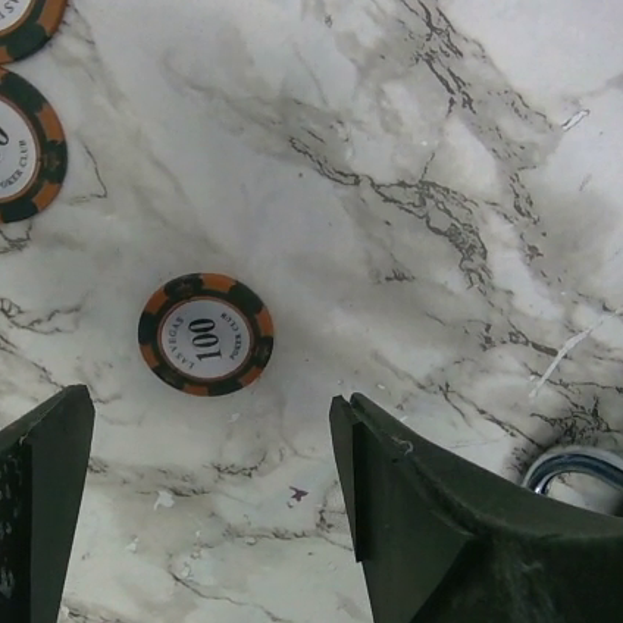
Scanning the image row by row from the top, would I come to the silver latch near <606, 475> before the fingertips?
No.

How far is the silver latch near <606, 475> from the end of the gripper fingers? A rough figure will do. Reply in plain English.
Straight-line range from the fingertips to the silver latch near <606, 475>: 12 centimetres.

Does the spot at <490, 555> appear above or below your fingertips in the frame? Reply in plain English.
In the frame, the spot at <490, 555> is below the fingertips.

